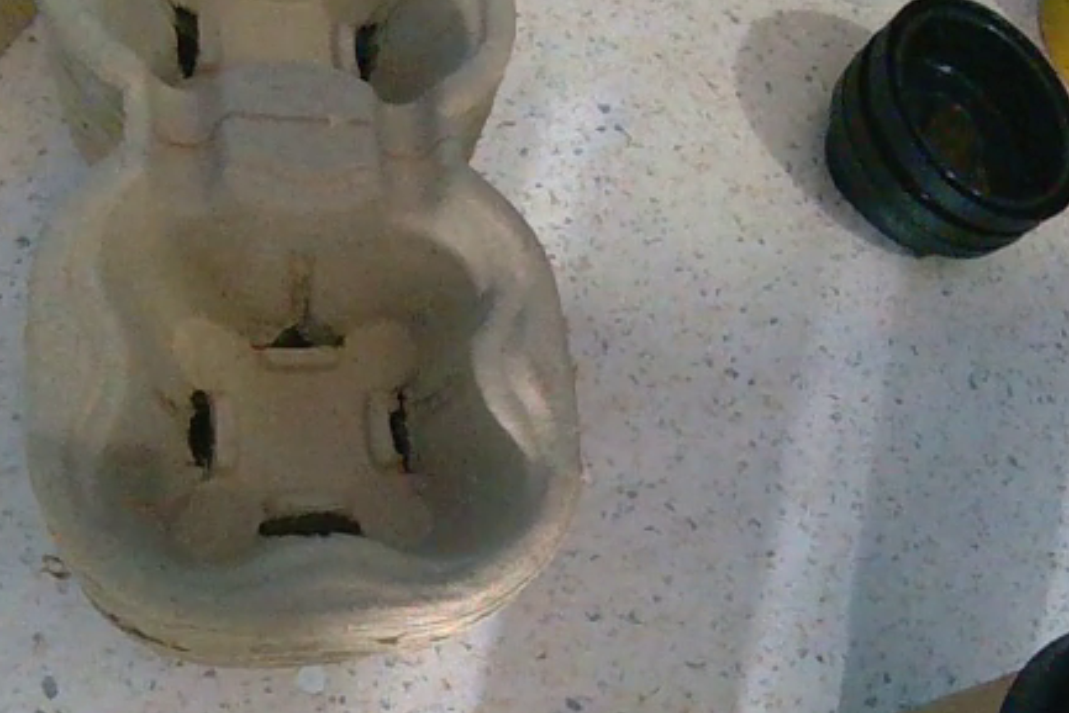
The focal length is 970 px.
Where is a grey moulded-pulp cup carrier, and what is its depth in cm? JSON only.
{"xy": [304, 455], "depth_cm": 22.4}
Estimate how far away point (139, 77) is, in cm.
19.7
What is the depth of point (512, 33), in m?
0.226
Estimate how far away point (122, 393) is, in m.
0.181
